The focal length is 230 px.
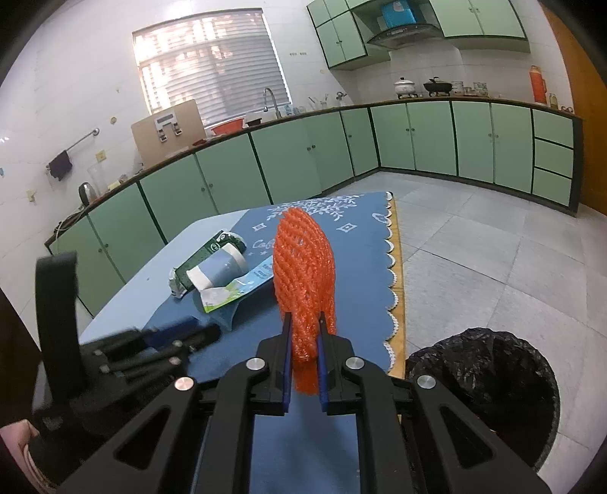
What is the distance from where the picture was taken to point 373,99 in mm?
2417

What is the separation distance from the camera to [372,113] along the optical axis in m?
2.04

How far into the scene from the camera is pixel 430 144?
68.50 inches

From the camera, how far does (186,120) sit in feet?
4.59

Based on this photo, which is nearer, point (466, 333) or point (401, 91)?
point (466, 333)

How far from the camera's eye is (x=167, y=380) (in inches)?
4.06

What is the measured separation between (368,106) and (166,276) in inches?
98.66

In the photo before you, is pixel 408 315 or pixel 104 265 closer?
pixel 408 315

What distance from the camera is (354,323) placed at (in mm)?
211

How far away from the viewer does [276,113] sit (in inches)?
77.64

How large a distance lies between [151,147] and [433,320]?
201.9 cm

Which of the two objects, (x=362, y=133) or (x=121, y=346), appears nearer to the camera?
(x=121, y=346)

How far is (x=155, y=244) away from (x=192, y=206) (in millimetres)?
381

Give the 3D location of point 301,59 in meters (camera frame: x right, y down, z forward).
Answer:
(-0.023, -2.301, 1.969)

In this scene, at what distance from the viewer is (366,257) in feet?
0.95

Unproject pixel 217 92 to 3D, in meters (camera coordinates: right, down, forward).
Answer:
(-0.821, -1.582, 1.689)

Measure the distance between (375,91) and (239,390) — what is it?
327.0 centimetres

